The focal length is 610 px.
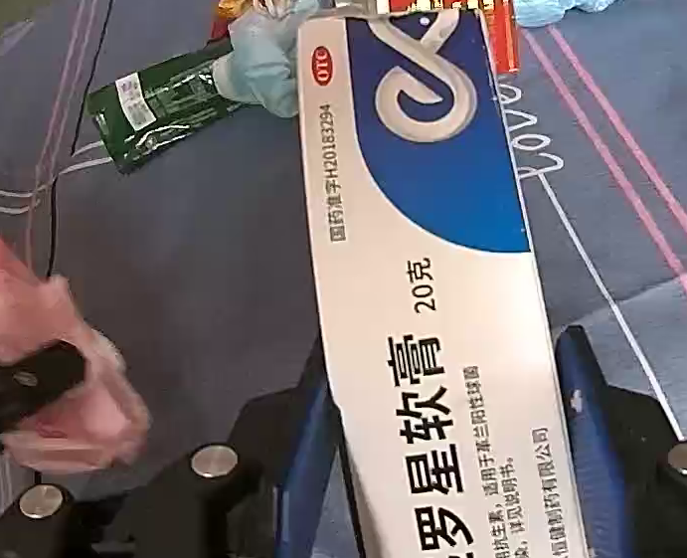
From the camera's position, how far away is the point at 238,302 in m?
0.283

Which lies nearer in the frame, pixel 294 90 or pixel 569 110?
pixel 569 110

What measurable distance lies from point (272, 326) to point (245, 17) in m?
0.165

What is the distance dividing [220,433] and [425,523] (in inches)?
6.70

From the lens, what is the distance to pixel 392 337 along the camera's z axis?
10.5 cm

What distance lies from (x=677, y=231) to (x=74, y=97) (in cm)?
43.7

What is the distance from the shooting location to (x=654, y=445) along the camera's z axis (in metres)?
0.077

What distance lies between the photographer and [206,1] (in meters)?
0.444

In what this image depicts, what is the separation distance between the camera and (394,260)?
109 millimetres

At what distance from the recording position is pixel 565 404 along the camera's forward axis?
101 mm

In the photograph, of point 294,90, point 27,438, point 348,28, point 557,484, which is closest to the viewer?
point 557,484

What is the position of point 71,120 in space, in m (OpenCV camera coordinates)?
(-0.214, -0.112, 0.428)

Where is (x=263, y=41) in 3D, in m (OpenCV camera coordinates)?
(-0.044, -0.120, 0.297)

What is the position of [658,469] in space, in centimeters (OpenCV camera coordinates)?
(4.1, 2.7, 7.2)

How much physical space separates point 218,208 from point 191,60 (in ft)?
0.312

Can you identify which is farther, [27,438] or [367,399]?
[27,438]

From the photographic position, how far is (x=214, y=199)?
323 mm

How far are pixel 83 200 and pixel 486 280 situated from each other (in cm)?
33.0

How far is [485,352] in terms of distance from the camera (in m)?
0.103

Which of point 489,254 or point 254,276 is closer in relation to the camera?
point 489,254

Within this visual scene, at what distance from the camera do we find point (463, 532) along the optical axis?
95mm

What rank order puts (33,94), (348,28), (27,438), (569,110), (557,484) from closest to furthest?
1. (557,484)
2. (348,28)
3. (27,438)
4. (569,110)
5. (33,94)

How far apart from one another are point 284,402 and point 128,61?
1.388 feet
